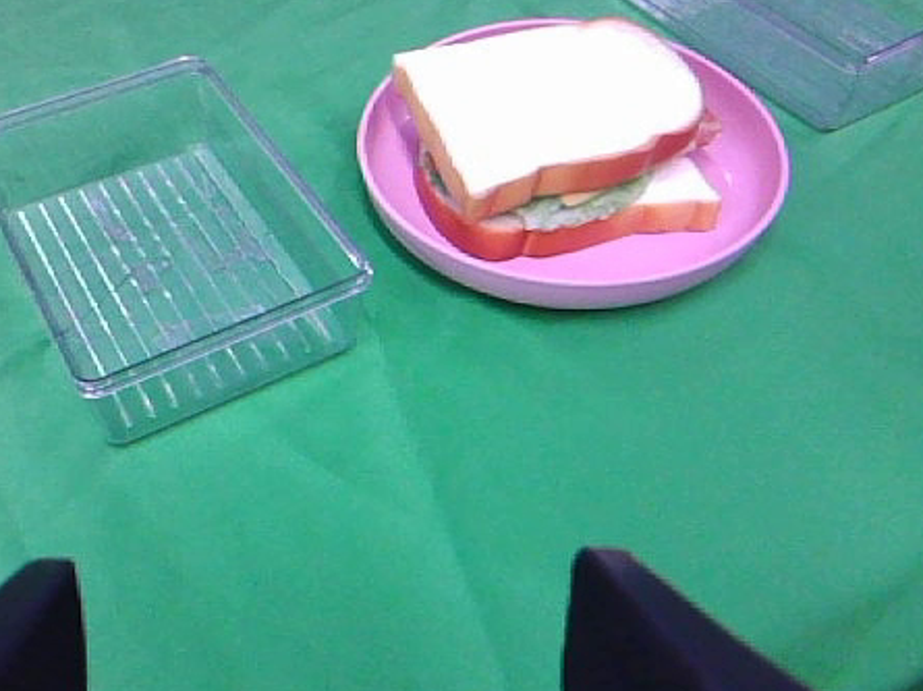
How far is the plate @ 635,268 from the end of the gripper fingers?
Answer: About 40.8 centimeters
